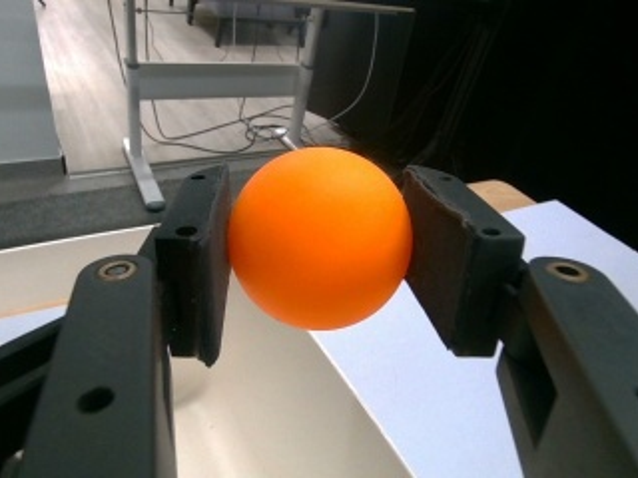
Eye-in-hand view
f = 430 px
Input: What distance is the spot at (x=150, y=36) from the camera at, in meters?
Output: about 3.379 meters
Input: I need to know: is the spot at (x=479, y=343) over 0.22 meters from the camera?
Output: nope
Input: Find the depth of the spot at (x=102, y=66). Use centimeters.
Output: about 268.8 centimeters
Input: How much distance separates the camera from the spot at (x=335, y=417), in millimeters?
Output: about 187 millimeters
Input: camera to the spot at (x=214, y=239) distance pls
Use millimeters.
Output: about 87 millimeters
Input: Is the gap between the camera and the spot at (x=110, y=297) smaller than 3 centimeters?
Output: nope
